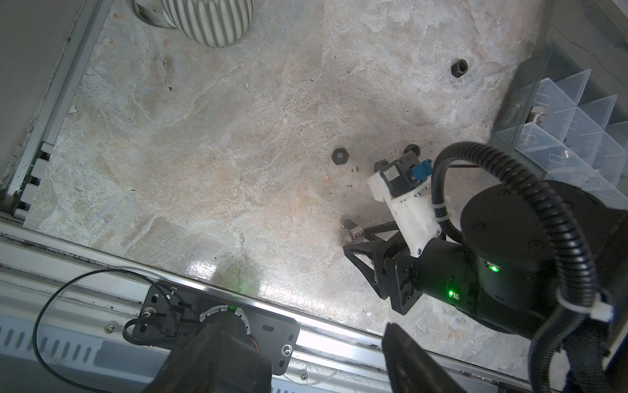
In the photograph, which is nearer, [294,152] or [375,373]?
[294,152]

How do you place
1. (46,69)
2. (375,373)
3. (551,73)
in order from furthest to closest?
(551,73)
(375,373)
(46,69)

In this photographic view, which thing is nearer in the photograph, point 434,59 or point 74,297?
point 74,297

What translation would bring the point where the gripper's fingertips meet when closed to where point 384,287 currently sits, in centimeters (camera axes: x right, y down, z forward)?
(9.2, 3.3, 15.3)

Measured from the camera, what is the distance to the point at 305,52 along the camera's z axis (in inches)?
11.84

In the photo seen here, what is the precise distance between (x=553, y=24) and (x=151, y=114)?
67.3 centimetres

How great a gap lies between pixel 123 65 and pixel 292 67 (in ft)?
0.661

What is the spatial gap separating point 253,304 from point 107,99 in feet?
0.960

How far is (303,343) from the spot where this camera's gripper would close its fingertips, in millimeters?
258

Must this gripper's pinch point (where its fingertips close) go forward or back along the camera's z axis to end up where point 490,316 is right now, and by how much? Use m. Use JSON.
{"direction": "forward", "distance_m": 0.081}

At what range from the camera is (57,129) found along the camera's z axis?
248 mm

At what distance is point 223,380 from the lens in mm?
161

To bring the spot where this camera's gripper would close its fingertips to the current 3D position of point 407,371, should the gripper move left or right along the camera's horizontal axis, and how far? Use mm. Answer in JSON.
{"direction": "right", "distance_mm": 37}

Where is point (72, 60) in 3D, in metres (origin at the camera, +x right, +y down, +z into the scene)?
(-0.260, -0.157, 0.246)

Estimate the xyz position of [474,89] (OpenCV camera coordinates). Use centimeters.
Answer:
(28.4, -18.5, 36.4)

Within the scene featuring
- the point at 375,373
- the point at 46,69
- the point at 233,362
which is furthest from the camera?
the point at 375,373

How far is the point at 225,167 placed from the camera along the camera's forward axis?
286 millimetres

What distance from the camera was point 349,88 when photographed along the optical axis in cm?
31.7

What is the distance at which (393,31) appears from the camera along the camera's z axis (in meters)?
0.327

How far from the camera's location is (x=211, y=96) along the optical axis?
0.278 metres

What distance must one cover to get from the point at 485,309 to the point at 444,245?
59mm

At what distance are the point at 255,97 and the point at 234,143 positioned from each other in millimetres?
64

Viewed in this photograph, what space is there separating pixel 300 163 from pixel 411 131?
0.185 m

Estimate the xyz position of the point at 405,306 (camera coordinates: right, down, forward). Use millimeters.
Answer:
(111, 100, 238)

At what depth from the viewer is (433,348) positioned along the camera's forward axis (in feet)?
1.216

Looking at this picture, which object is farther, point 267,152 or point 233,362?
point 267,152

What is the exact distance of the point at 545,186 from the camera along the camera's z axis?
112mm
